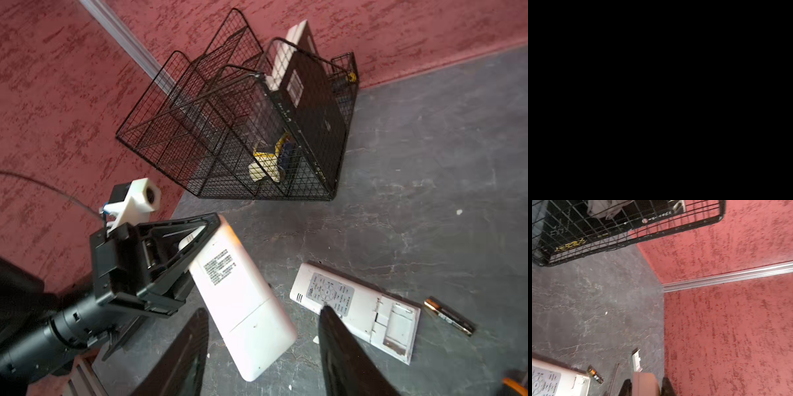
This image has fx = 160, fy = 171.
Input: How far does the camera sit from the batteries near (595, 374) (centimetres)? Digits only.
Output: 30.0
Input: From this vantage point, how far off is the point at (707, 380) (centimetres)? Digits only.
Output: 72.1
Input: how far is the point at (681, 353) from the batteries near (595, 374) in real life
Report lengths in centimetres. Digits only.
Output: 54.4
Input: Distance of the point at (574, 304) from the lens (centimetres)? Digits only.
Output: 28.1
